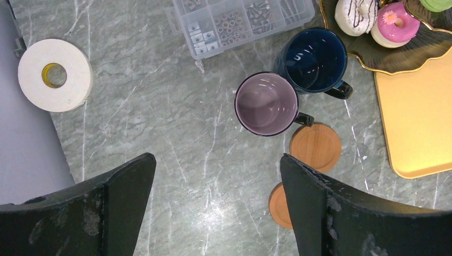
Relative to my fingers, the yellow tray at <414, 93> is on my right.
From the hand's current position, the white tape roll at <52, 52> is to the left.
Laterally, the navy mug at <311, 58> lies away from the gripper tips by 14.9 centimetres to the right.
The approach depth from the fingertips to the mauve mug at <266, 102> is about 20.7 centimetres.
Distance from the fingertips to the pink donut: 38.7 centimetres.
The gripper's remaining advance to be level with the white tape roll is 25.7 centimetres.
